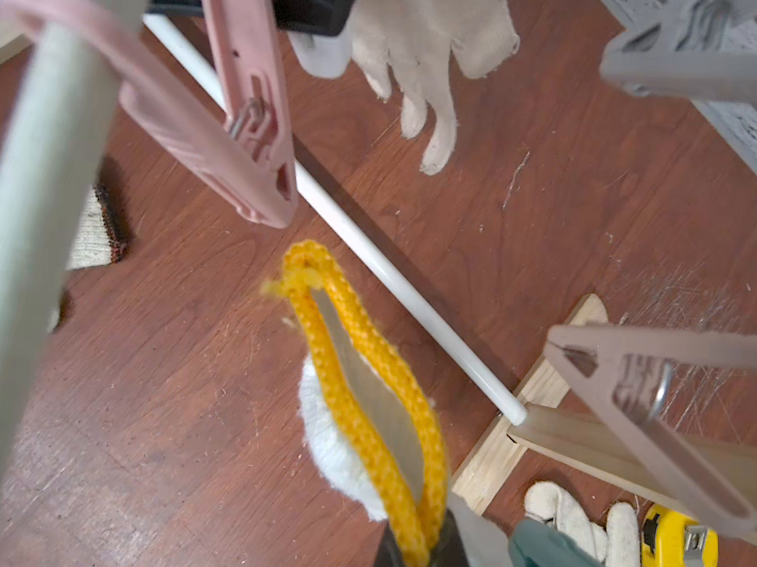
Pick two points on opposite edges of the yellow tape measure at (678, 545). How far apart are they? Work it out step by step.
True size ≈ 5.9 cm
Opposite edges: (641, 545), (717, 545)
Size in the image = 717 − 641 = 76 px
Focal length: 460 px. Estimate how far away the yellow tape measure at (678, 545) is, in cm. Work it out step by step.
Distance from the camera = focal length × true size ÷ size in the image = 460 × 5.9 ÷ 76 = 35.7 cm
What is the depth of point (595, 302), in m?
0.372
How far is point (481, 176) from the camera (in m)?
0.366
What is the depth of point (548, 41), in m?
0.396
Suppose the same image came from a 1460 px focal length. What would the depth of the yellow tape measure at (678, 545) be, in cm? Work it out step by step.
Distance from the camera = focal length × true size ÷ size in the image = 1460 × 5.9 ÷ 76 = 113.3 cm
